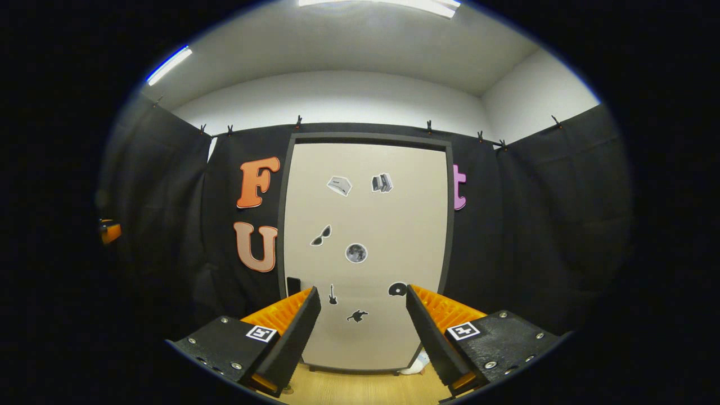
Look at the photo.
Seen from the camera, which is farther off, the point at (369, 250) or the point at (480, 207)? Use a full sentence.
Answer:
Of the point at (369, 250) and the point at (480, 207), the one farther from the camera is the point at (480, 207).
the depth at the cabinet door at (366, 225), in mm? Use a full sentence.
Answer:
Measured from the camera, the cabinet door at (366, 225) is 356 mm away.
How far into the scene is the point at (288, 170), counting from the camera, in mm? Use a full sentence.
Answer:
From the viewpoint of this photo, the point at (288, 170) is 348 mm away.
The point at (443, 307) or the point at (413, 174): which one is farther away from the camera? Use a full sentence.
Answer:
Of the point at (443, 307) and the point at (413, 174), the one sitting further away is the point at (413, 174).
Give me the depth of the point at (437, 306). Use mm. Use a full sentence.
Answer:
In camera coordinates, the point at (437, 306) has a depth of 97 mm.
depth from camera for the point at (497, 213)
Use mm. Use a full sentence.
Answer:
Seen from the camera, the point at (497, 213) lies at a depth of 801 mm.
